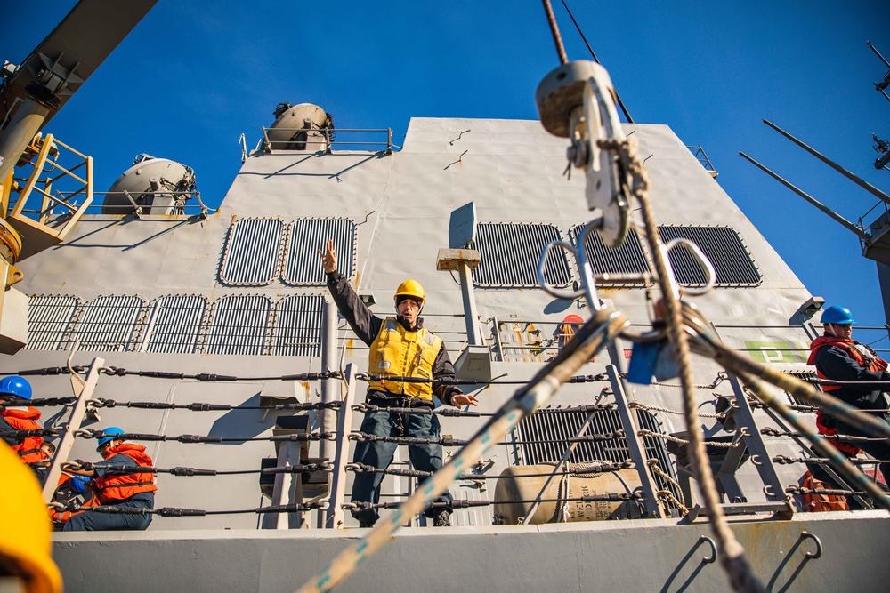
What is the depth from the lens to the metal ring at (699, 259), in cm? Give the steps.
Edges: (669, 240), (707, 293)
Actual span across the view ≈ 18.9 cm
Apparent span = sqrt((707 - 669)^2 + (293 - 240)^2) = 65 px
Focal length ≈ 530 px
Depth = focal length * actual span / apparent span = 530 * 18.9 / 65 = 154.1 cm
